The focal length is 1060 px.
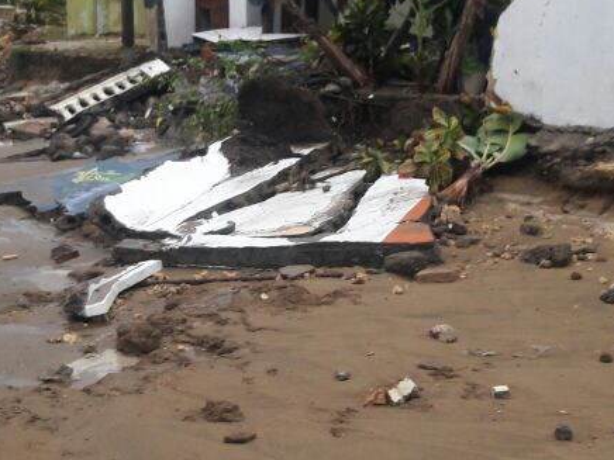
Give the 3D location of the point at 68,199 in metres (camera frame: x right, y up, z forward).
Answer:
(-2.28, 0.30, 10.04)

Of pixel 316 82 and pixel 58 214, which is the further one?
pixel 316 82

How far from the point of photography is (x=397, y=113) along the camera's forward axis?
35.8ft

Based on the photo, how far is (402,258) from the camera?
288 inches

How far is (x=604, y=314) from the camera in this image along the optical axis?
5.95 metres

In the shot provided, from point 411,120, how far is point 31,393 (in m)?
6.10

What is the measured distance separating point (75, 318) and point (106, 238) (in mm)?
2146

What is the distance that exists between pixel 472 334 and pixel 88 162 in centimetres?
780

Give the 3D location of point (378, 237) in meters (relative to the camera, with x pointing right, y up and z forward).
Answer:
(0.51, -0.04, 7.65)

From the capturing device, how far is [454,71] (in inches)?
423

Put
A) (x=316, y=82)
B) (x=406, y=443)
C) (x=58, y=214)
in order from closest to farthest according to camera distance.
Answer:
(x=406, y=443) < (x=58, y=214) < (x=316, y=82)

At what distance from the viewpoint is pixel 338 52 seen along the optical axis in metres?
11.3

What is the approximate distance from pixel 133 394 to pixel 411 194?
12.7ft

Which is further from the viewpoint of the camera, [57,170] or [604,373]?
[57,170]

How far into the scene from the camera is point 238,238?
26.8ft

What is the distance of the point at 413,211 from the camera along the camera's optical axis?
8.20 metres

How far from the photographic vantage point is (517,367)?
5348 mm

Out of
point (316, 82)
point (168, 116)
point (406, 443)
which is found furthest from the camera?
point (168, 116)

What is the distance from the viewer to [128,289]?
739 cm

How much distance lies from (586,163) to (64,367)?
14.9 ft

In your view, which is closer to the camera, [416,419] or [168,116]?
[416,419]

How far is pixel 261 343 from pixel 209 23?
13.6 m

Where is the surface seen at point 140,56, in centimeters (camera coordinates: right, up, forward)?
(-261, 271, 1629)
